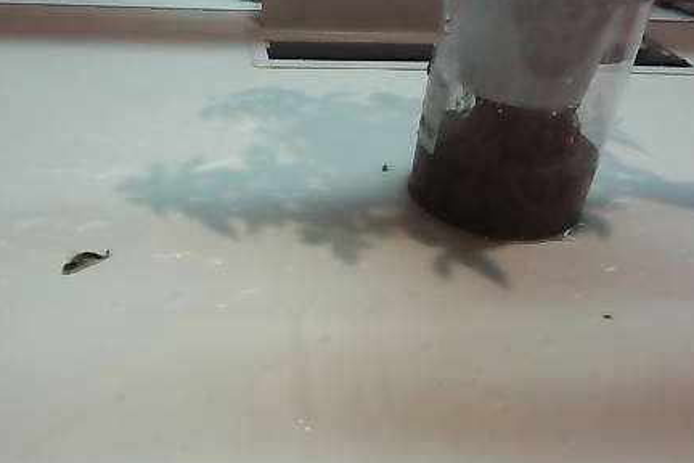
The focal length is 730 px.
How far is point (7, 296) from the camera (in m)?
0.343
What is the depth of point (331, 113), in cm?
53.3
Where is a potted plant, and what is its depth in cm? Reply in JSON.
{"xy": [545, 16], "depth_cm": 33.9}
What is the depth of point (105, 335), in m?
0.325
